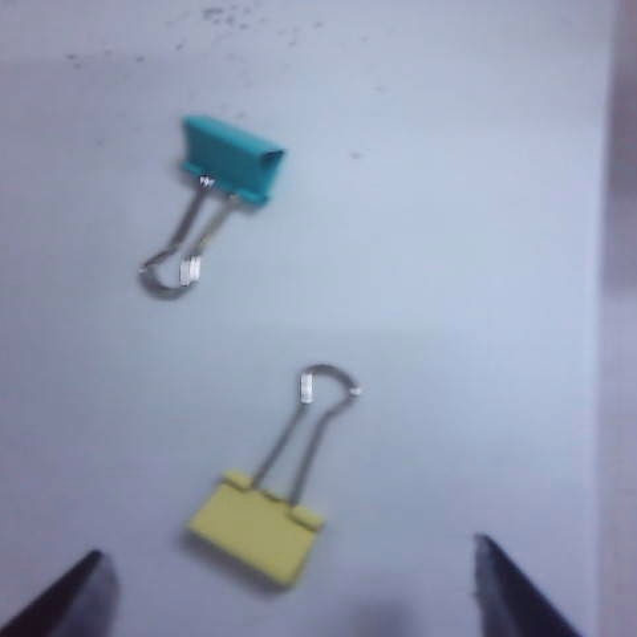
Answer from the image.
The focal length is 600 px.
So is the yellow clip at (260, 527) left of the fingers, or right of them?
left
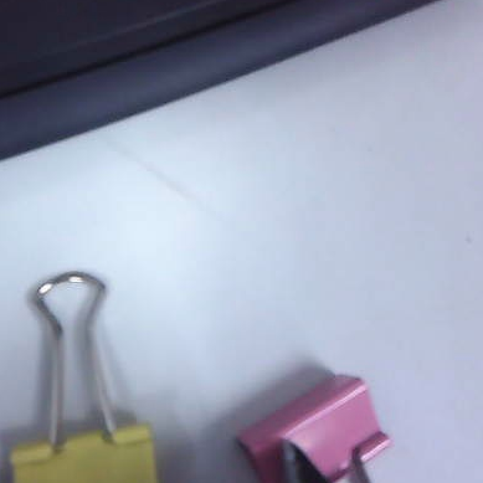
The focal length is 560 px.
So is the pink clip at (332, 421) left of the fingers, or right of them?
right
